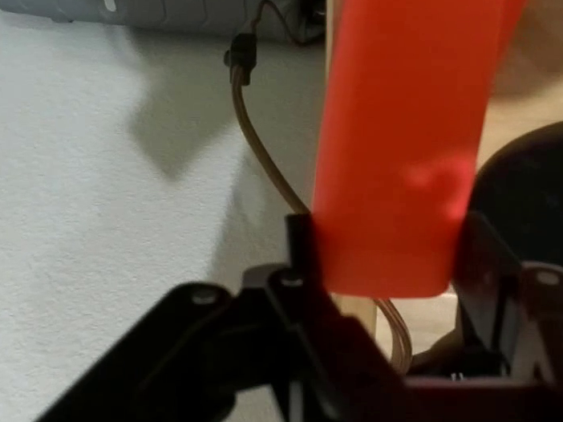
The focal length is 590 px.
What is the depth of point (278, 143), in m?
0.731
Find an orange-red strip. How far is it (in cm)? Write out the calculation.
Location: (410, 107)
Endpoints: (330, 63), (485, 110)
Apparent size = √((485 − 330)² + (110 − 63)²) = 162 px
True size ≈ 4.0 cm
Distance from the camera = focal length × true size / apparent size = 590 × 4.0 / 162 = 14.6 cm
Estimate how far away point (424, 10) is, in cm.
13.2
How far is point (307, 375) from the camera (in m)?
0.096
